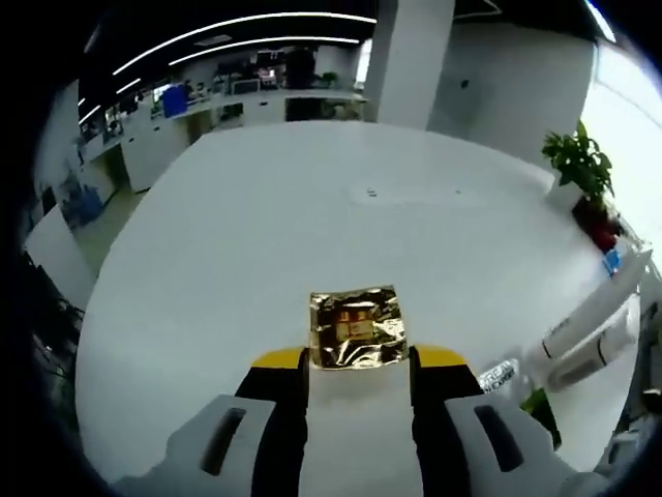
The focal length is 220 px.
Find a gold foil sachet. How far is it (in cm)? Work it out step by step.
Position in the image: (357, 326)
Edge pixels: (310, 333), (402, 324)
Span in pixels = √((402 − 310)² + (333 − 324)²) = 92 px
True span ≈ 5.9 cm
Distance from the camera = focal length × true span / span in pixels = 220 × 5.9 / 92 = 14.1 cm
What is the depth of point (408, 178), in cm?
41.8
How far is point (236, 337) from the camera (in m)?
0.165
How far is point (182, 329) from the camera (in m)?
0.156
